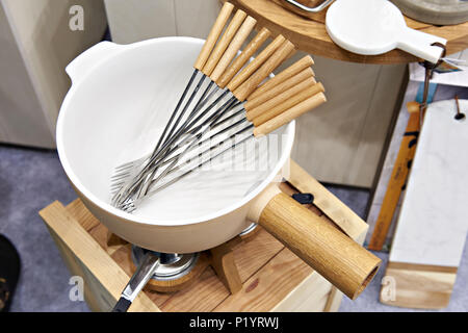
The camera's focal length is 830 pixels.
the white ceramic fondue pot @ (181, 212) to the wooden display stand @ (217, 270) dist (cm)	7.5
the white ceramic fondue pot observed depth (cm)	83.5
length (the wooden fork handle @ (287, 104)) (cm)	7.0
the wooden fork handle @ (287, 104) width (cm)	1.0
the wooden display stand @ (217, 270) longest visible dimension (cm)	31.6
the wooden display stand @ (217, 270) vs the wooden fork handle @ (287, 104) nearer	wooden fork handle
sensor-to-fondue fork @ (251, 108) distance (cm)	75.8
